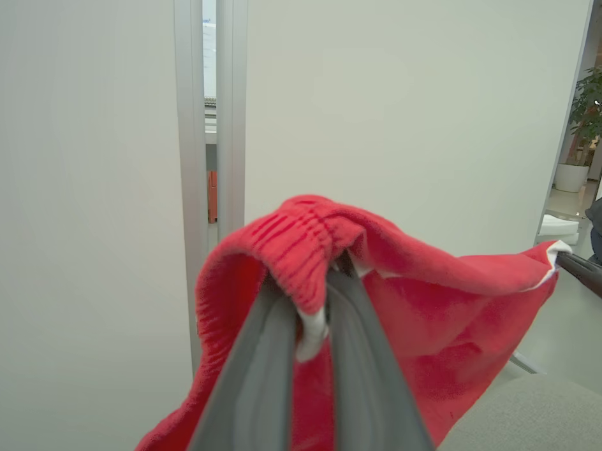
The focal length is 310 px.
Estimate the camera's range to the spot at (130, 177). approximately 37.1 cm
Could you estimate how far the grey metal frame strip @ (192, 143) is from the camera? approximately 39.5 cm
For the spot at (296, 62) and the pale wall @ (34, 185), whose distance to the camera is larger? the spot at (296, 62)
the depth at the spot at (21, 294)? approximately 35.2 cm
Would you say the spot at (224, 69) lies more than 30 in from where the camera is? no
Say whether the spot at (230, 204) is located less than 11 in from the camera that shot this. no
